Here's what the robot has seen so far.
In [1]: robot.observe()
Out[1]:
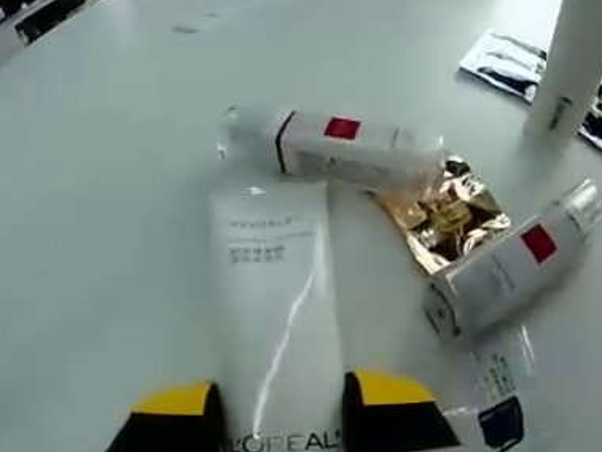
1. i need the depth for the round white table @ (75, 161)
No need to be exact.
Depth: 9 in.
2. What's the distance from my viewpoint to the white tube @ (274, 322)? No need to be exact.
Close to 4 in.
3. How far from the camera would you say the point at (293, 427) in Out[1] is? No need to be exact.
4 in or so.
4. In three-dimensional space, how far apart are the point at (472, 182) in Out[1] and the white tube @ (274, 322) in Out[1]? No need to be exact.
Close to 5 in.
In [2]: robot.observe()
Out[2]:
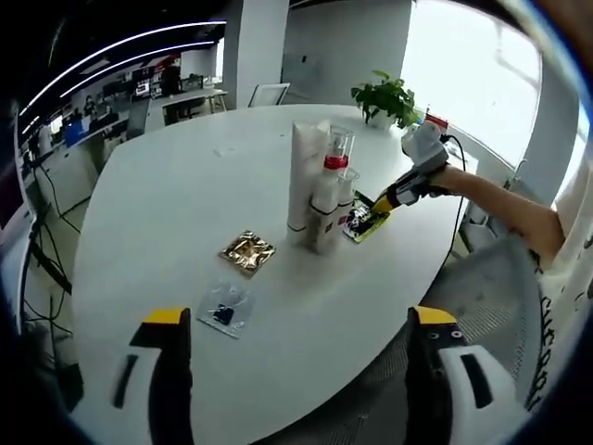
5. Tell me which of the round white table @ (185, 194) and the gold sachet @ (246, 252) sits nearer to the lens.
The closer one is the gold sachet.
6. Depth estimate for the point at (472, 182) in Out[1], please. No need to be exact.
I'd say 7 in.
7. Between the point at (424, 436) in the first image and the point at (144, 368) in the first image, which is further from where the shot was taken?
The point at (144, 368) in the first image.
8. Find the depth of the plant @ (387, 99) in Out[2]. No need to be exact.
It's roughly 31 in from the lens.
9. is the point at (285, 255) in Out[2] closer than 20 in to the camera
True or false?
True
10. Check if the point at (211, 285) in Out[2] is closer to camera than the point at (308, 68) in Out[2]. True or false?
True
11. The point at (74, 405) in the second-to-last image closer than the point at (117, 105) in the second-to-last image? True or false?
True
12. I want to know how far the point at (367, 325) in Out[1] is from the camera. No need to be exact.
The camera is 5 in from the point at (367, 325) in Out[1].
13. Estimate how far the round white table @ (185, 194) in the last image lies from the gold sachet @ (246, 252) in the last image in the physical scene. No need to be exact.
I get 9 in.
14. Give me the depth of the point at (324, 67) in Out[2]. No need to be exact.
That's 93 in.
